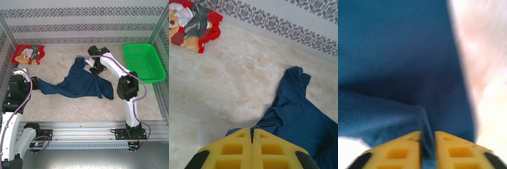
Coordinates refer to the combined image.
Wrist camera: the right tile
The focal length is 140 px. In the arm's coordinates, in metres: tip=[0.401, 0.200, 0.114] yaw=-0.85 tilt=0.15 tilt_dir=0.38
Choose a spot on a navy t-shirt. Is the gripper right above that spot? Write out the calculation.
Navy t-shirt: pixel (385, 52)
Where the gripper would land: (424, 90)
Error right in the image: about -0.046 m
Error up in the image: about 0.049 m
Image right, in the arm's axes = (cos(yaw), sin(yaw)) = (cos(-0.85), sin(-0.85)) = (0.660, -0.751)
Image up, in the arm's axes = (-sin(yaw), cos(yaw)) = (0.751, 0.660)
Move = error right * image right + error up * image up = -0.046 * (0.660, -0.751) + 0.049 * (0.751, 0.660) = (0.006, 0.067) m
New position = tip + move = (0.401, 0.200) + (0.006, 0.067) = (0.407, 0.267) m
Length of the move = sqrt(0.006^2 + 0.067^2) = 0.067 m
Lined up (within 0.02 m)? 0.067 >= 0.02, so no
